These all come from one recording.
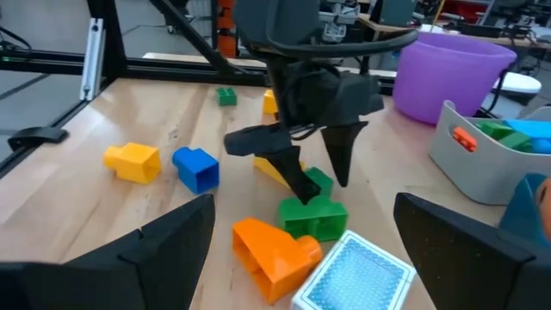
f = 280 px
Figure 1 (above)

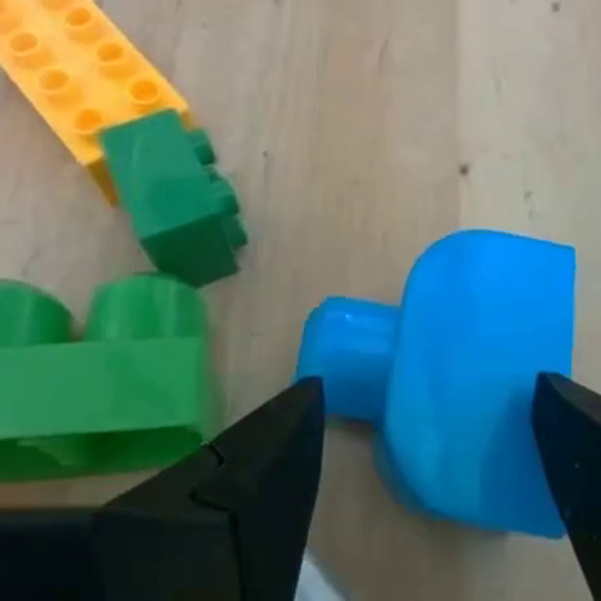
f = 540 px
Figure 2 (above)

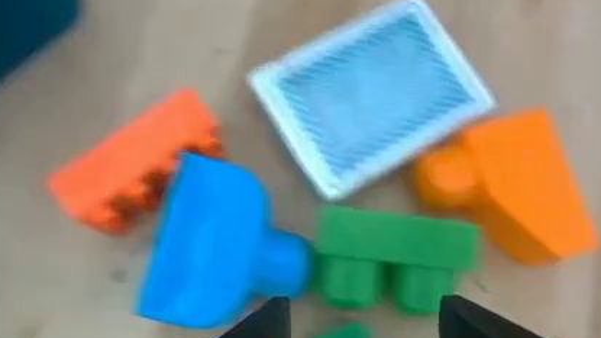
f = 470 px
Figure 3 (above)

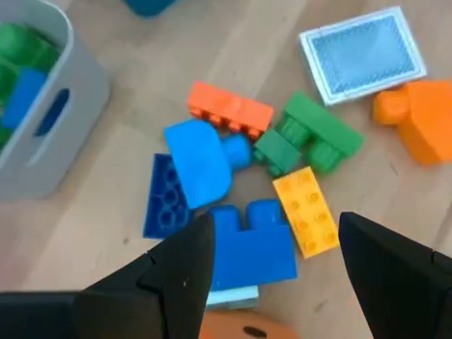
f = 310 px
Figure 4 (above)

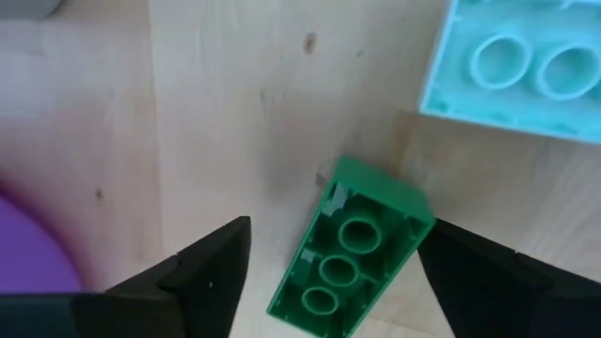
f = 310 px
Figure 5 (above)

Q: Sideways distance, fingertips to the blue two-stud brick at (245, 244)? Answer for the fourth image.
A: 0.011 meters to the left.
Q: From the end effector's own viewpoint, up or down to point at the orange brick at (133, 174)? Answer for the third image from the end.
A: Up.
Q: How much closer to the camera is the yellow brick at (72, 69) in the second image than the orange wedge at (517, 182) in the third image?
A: 0.064 meters.
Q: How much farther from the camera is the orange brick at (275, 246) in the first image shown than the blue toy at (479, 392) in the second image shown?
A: 0.126 meters.
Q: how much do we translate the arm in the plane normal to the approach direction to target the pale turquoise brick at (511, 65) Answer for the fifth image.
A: 0.040 meters to the right, 0.055 meters up.
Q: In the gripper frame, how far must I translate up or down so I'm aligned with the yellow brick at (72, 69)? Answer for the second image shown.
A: 0.063 meters up.
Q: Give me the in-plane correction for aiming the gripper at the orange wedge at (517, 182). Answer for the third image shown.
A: 0.070 meters to the right, 0.009 meters up.
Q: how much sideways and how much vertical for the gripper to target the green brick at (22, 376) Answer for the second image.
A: 0.070 meters to the left, 0.012 meters up.
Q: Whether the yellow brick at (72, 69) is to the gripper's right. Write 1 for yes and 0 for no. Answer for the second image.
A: 0
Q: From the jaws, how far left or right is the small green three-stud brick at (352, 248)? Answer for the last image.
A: 0.005 meters to the right.
